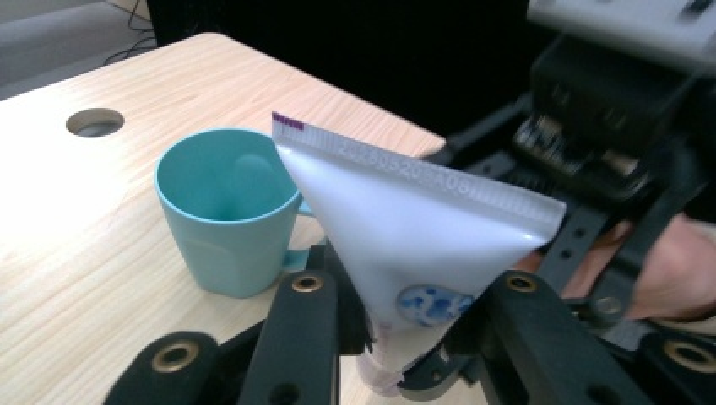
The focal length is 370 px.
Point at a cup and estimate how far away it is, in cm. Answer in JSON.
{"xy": [225, 228], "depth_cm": 19.7}
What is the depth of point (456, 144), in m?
0.163
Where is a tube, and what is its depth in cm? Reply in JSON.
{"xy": [406, 221], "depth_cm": 6.3}
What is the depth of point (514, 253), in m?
0.060
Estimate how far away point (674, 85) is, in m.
0.104
